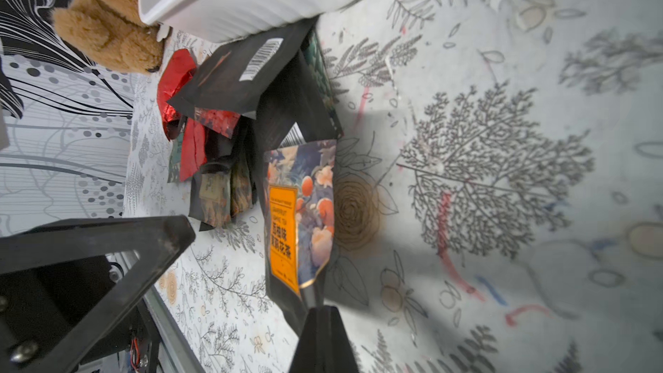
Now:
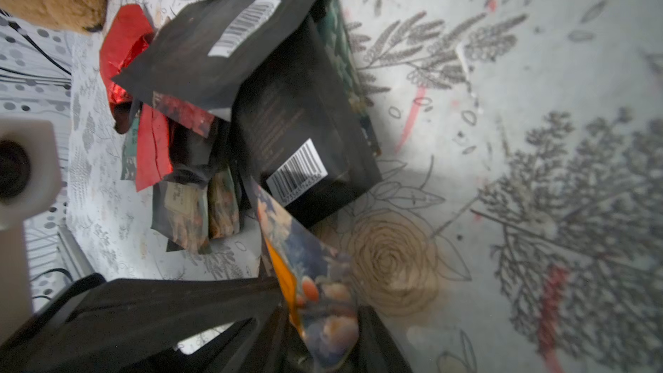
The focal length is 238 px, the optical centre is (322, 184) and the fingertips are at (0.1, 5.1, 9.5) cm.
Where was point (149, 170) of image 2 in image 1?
[189, 164]
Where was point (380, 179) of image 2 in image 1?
[343, 152]
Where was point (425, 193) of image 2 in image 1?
[370, 157]
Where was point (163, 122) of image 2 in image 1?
[201, 128]
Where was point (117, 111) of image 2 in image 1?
[168, 126]
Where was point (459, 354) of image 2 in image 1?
[393, 268]
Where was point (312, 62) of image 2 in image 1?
[297, 76]
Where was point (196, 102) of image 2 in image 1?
[233, 109]
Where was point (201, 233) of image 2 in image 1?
[224, 212]
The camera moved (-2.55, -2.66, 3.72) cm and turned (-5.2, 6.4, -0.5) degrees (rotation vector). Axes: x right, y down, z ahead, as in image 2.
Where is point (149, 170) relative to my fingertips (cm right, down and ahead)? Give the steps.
Same point in image 1: (189, 164)
Lens distortion: small
Without the rotation = (189, 164) rotated by (5.2, -6.4, 0.5) degrees = (150, 138)
Parallax in y = 138 - 170 = -32 px
Pixels from centre = 138 - 184 = -46 px
Depth = (focal length * move down - pixels from centre * move ahead) / parallax = (238 * (-2.66) - (-46) * 3.72) / (-32) = (-633.08 - (-171.12)) / (-32) = -461.96 / (-32) = 14.4 cm
Right of the camera = (x - centre x) * depth / focal length = (149 - 322) * 14.4 / 238 = -10.5 cm
Down from the camera = (y - centre y) * depth / focal length = (170 - 184) * 14.4 / 238 = -0.8 cm
Offset = (right, down, depth) - fingertips = (-10.5, -0.8, 14.4) - (0.1, 5.1, 9.5) = (-10.6, -5.9, 4.9) cm
Between the fingers? no
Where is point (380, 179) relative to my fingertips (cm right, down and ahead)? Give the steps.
Same point in image 1: (343, 152)
Lens distortion: small
Without the rotation = (343, 152) rotated by (5.2, -6.4, 0.5) degrees = (317, 130)
Parallax in x = 317 - 380 = -63 px
Pixels from centre = 317 - 322 = -5 px
Depth = (focal length * move right - pixels from centre * move ahead) / parallax = (238 * (-2.55) - (-5) * 3.72) / (-63) = (-606.9 - (-18.6)) / (-63) = -588.3 / (-63) = 9.3 cm
Right of the camera = (x - centre x) * depth / focal length = (380 - 322) * 9.3 / 238 = 2.3 cm
Down from the camera = (y - centre y) * depth / focal length = (179 - 184) * 9.3 / 238 = -0.2 cm
Offset = (right, down, depth) - fingertips = (2.3, -0.2, 9.3) - (0.1, 5.1, 9.5) = (2.2, -5.3, -0.2) cm
Between the fingers? no
